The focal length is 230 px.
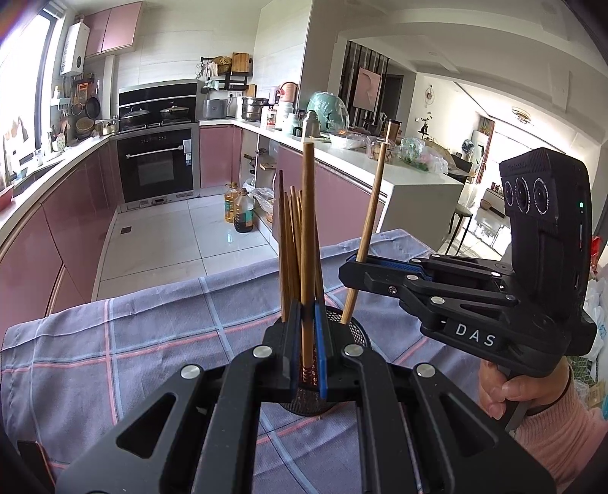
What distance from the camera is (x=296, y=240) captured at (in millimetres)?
160

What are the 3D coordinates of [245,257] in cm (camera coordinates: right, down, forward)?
(-42.5, 7.8, 160.1)

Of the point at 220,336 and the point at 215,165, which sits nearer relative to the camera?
the point at 220,336

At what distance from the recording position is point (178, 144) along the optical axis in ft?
6.002

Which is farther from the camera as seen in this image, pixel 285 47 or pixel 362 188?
pixel 285 47

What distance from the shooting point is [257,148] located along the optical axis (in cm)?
168.2

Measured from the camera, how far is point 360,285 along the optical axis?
158 mm

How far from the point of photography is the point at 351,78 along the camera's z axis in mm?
2881

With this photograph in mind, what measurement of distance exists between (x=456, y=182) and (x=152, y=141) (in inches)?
93.55

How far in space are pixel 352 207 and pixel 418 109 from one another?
4.398 meters

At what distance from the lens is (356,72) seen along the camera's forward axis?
2.840m

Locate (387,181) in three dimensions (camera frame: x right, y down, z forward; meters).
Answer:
(0.260, -0.208, 0.700)

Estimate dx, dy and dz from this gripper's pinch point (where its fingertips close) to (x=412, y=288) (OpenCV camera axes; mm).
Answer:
(68, -8, 6)

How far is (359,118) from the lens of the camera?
11.003 ft

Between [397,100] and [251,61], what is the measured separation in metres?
2.871

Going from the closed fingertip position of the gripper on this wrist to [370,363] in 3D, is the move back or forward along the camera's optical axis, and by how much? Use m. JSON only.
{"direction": "back", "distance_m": 0.059}

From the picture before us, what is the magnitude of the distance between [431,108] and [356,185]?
4.797 meters

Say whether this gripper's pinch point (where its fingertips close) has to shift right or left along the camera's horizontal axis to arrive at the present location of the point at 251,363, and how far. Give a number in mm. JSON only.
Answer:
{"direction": "left", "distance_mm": 19}

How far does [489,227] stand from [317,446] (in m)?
4.763

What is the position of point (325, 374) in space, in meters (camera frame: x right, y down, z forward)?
(0.007, 0.045, 0.072)

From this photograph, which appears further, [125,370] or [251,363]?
[125,370]

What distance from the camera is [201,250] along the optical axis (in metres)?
1.577

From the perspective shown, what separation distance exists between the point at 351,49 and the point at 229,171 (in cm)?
265.8

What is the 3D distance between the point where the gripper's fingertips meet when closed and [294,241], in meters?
0.049

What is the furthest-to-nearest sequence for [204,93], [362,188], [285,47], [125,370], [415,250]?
1. [204,93]
2. [285,47]
3. [362,188]
4. [415,250]
5. [125,370]

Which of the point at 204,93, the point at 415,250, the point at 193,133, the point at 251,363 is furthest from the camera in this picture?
the point at 204,93

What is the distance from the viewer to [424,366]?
6.7cm
